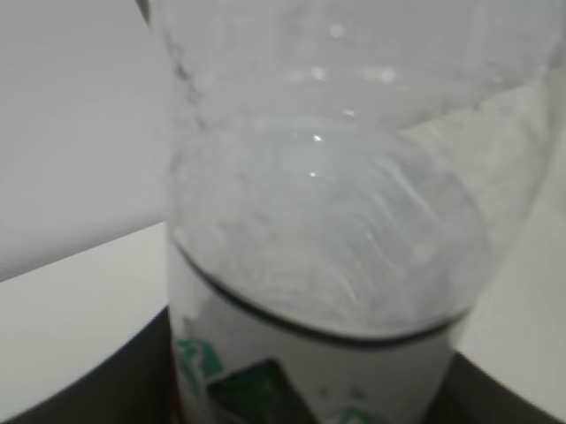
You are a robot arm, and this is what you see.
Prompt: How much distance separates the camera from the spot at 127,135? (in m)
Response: roughly 0.344 m

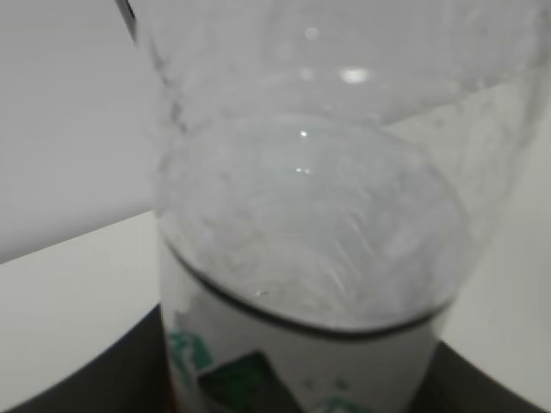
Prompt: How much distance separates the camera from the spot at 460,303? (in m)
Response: roughly 0.233 m

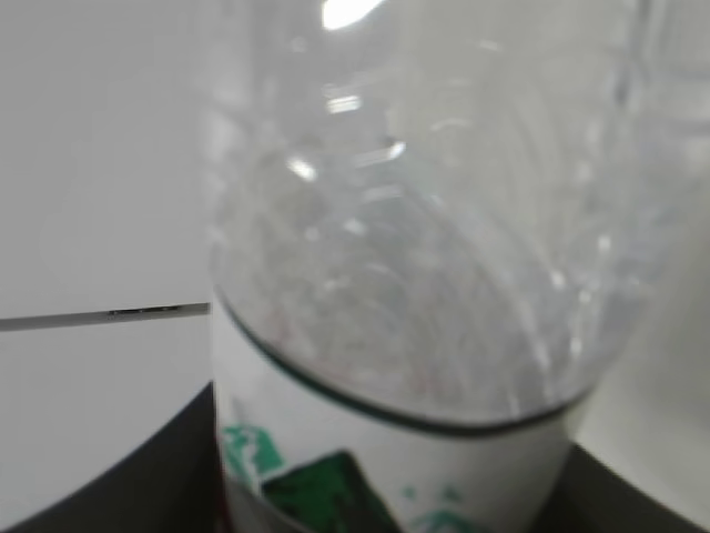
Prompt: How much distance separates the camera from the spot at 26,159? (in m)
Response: roughly 0.307 m

